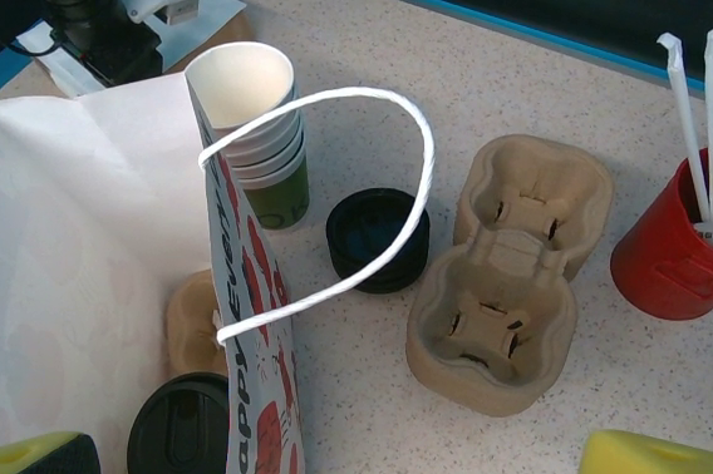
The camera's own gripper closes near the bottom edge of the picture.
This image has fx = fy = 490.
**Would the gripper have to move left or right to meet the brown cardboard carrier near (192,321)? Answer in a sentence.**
For the brown cardboard carrier near (192,321), it's left.

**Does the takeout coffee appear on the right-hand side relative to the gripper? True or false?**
false

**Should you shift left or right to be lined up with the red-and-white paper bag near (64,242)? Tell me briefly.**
Left, judging by the image.

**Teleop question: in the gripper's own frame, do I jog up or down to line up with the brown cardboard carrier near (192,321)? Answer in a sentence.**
To aim directly at the brown cardboard carrier near (192,321), the end effector must shift, in its own frame, down.

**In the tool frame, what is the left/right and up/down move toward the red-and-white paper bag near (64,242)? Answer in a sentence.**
It's 16.7 centimeters to the left and 4.5 centimeters down in the gripper's frame.

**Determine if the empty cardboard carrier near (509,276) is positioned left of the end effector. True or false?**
false

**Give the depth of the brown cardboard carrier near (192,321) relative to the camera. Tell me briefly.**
Around 42.7 centimeters.

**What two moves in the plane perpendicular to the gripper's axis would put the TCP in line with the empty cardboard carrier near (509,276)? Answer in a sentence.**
The alignment correction needed for the empty cardboard carrier near (509,276) in the gripper's own frame is 12.7 centimeters to the right and 8.6 centimeters down.

